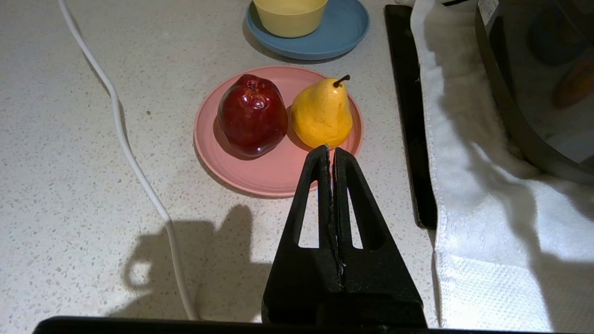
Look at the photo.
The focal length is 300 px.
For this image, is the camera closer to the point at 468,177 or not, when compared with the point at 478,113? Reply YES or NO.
YES
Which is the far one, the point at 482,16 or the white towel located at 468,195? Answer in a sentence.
Looking at the point at 482,16 and the white towel located at 468,195, the one further back is the point at 482,16.
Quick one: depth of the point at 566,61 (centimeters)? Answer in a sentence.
The z-distance from the camera to the point at 566,61 is 28.1 cm.
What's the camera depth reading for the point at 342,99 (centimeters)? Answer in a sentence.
The distance from the camera to the point at 342,99 is 30.5 cm.
